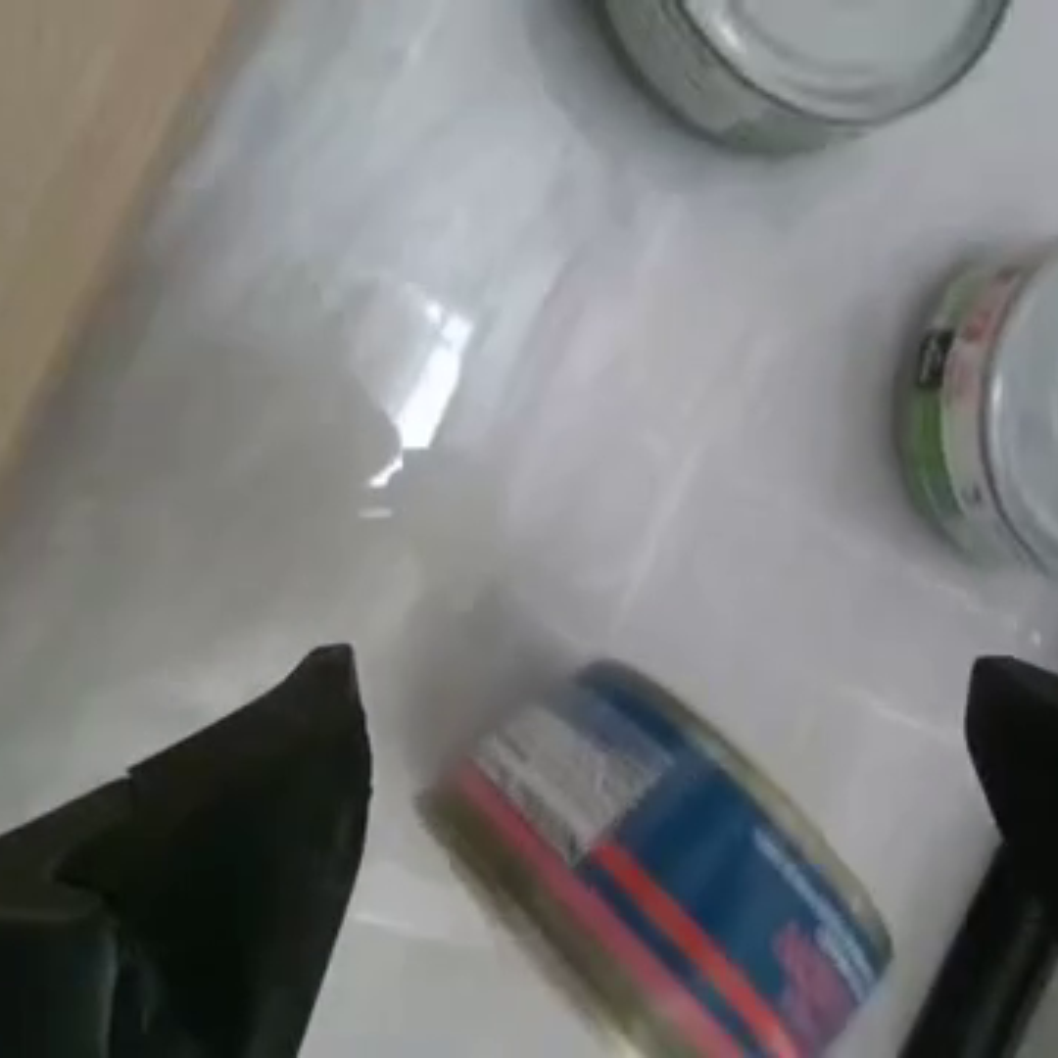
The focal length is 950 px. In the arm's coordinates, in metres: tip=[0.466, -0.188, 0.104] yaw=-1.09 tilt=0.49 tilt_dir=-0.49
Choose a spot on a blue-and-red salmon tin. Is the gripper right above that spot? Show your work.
Blue-and-red salmon tin: at (627, 836)
Spot straight below the gripper: (474, 586)
Offset right in the picture ≈ 0.005 m
Offset up in the picture ≈ -0.029 m
Picture right, in the arm's axes = (cos(yaw), sin(yaw)) = (cos(-1.09), sin(-1.09)) = (0.462, -0.887)
Picture up, in the arm's axes = (-sin(yaw), cos(yaw)) = (0.887, 0.462)
Move = offset right × picture right + offset up × picture up = 0.005 × (0.462, -0.887) + (-0.029) × (0.887, 0.462) = (-0.023, -0.018) m
Goal = tip + move = (0.466, -0.188) + (-0.023, -0.018) = (0.443, -0.206) m
Length of the move = √((-0.023)² + (-0.018)²) = 0.029 m
Lined up (within 0.02 m)? 0.029 ≥ 0.02, so no
